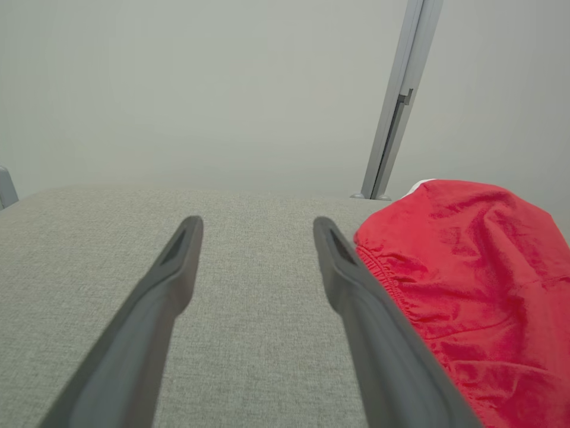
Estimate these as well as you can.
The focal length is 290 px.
Is the spot at (491, 154) farther from the camera than the spot at (567, 274), or is it the other way around? -> The spot at (491, 154).
Report the depth value at the spot at (347, 41). A rough figure will do. Say it as you would aloud. -> Five hundred ninety-six millimetres.
distance from camera to the spot at (483, 158)? A rough figure will do. Say it as you would aloud. -> Seven hundred thirty-three millimetres.
Give the 3D distance separating the spot at (455, 44) and the spot at (483, 158). A rough figure will do. Say it as you would aloud. -> Two hundred eighty-three millimetres.
Which of these two is further from the camera: the spot at (342, 122), the spot at (336, 391)? -> The spot at (342, 122).
How far into the scene is the spot at (455, 44), counting from the camera? A rough figure will do. Say it as you would aloud. -> Six hundred five millimetres.
In the actual world, the spot at (336, 391) is how far from the spot at (491, 154)? A rough figure will do. Say it as you would aloud. -> Seven hundred fifty-nine millimetres.
